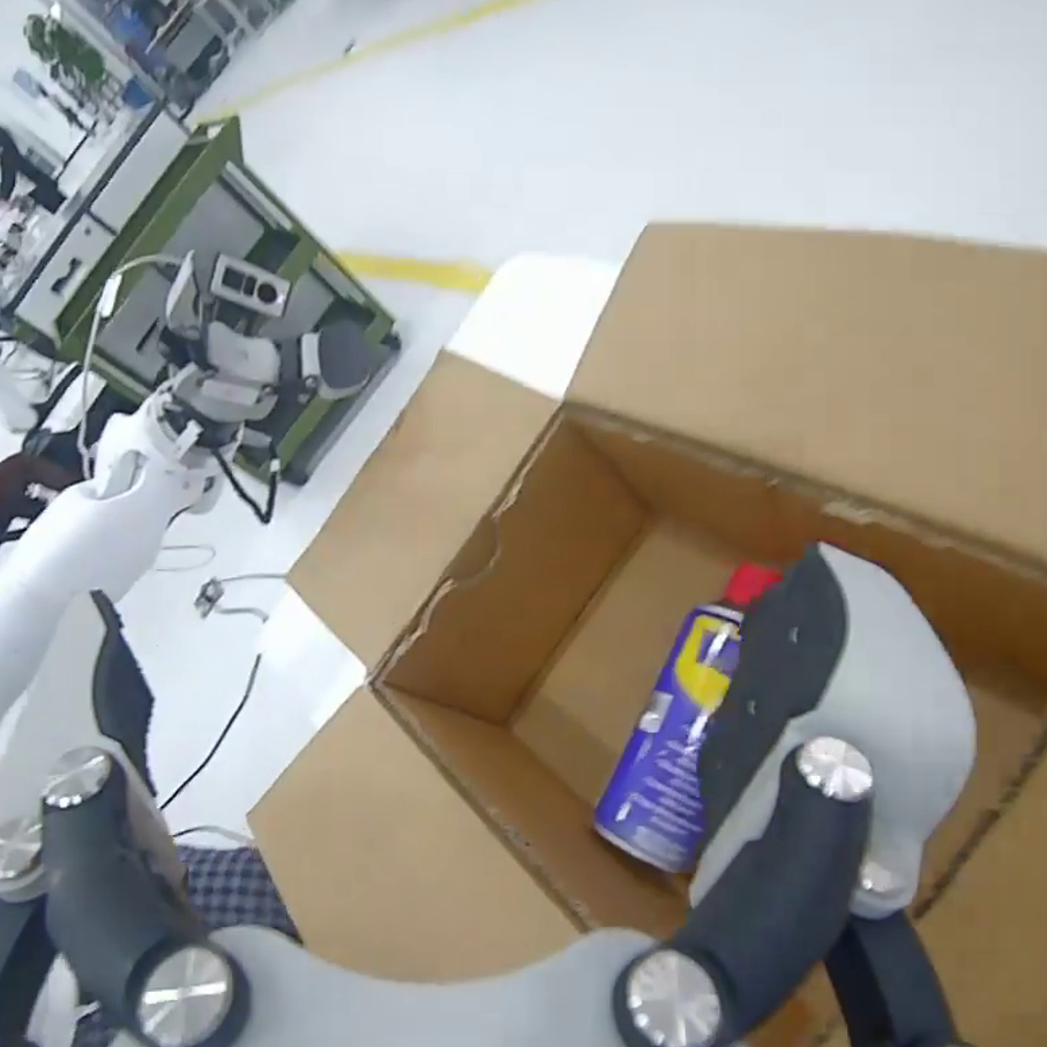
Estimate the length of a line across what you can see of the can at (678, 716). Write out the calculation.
Real span ≈ 15.5 cm
Edges: (637, 860), (712, 603)
Apparent span = √((712 - 637)² + (860 - 603)²) = 268 px
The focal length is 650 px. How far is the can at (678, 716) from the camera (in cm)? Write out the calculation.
Distance = focal length · real span / apparent span = 650 · 15.5 / 268 = 37.6 cm
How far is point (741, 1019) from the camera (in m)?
0.061
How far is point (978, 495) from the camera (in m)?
0.245
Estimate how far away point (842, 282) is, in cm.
30.1
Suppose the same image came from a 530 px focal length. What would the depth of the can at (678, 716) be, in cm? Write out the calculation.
Distance = focal length · real span / apparent span = 530 · 15.5 / 268 = 30.7 cm
